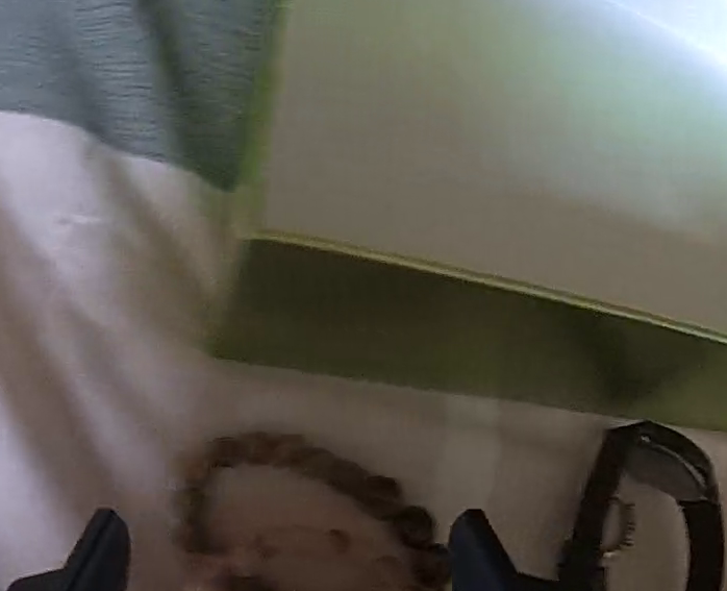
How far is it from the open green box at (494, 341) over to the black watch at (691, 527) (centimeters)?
roughly 10.9 cm
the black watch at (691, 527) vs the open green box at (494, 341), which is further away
the black watch
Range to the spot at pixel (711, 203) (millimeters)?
roughly 247 mm
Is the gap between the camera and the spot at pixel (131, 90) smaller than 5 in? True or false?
false
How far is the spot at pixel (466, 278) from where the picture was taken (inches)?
roughly 4.2 in
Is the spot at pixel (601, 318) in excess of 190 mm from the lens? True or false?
false
